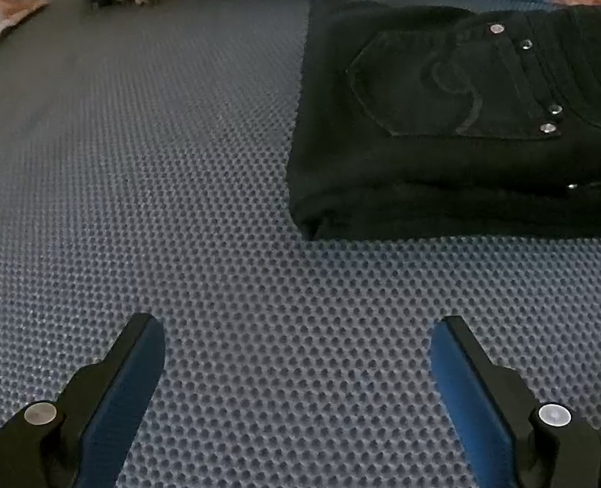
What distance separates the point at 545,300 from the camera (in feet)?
0.700

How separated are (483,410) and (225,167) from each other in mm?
236

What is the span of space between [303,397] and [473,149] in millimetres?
156

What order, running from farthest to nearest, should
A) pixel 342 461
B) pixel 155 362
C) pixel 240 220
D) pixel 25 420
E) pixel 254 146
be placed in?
pixel 254 146, pixel 240 220, pixel 342 461, pixel 155 362, pixel 25 420

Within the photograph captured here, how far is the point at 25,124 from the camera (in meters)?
0.340

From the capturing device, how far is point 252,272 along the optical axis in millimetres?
238

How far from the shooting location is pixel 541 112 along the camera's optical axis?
0.838 ft

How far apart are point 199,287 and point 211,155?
0.098 m

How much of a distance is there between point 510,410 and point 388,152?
0.184 m

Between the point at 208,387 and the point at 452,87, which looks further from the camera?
the point at 452,87

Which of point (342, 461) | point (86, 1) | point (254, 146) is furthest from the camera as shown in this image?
point (86, 1)

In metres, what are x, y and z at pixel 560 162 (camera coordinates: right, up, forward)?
(0.142, 0.041, 0.223)

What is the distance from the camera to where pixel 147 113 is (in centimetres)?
32.9

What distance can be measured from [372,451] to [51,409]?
5.58 inches

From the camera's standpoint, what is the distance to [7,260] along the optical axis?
0.251 m

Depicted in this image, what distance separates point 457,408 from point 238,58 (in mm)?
348

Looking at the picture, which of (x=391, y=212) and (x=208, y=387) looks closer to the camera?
(x=208, y=387)

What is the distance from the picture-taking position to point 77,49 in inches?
16.15

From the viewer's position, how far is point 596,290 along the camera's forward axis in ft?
0.700

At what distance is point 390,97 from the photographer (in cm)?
28.2

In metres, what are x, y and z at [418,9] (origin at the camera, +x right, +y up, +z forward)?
(0.093, 0.181, 0.321)

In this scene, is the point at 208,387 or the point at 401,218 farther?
the point at 401,218

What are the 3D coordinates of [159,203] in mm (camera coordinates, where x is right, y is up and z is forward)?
(-85, 23, 272)
